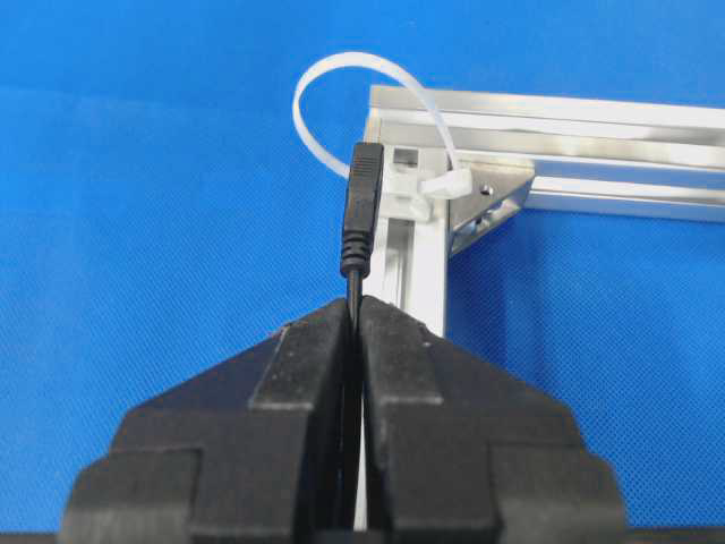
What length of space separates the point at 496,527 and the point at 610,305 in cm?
17.2

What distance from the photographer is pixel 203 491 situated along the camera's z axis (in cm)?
7.9

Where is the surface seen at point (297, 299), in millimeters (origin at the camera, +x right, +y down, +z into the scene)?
(-20, 6, 241)

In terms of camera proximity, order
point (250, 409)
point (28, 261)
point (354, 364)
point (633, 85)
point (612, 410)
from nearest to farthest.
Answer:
point (250, 409) → point (354, 364) → point (612, 410) → point (28, 261) → point (633, 85)

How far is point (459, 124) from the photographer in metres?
0.237

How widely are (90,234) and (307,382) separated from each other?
17.7 centimetres

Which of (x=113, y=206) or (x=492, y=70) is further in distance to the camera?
(x=492, y=70)

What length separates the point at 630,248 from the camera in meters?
0.245

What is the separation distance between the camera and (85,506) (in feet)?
0.251

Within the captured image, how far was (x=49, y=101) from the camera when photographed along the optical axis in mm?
287

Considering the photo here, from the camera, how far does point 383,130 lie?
0.239 metres

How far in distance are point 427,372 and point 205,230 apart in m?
0.165

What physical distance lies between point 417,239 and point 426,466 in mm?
144

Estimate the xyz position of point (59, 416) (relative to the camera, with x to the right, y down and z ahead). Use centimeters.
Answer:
(-8.9, 4.0, 22.1)

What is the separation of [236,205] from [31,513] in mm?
117

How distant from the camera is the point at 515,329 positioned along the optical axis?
23.2 centimetres

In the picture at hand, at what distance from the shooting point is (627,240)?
9.69 inches

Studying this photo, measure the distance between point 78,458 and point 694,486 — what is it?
177 millimetres

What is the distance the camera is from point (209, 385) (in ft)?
0.331

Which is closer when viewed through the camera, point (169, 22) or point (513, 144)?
point (513, 144)

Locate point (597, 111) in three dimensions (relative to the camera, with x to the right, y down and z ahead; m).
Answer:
(0.077, -0.054, 0.235)

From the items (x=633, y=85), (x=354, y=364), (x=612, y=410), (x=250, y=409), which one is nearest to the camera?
(x=250, y=409)

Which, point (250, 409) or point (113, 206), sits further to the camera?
point (113, 206)
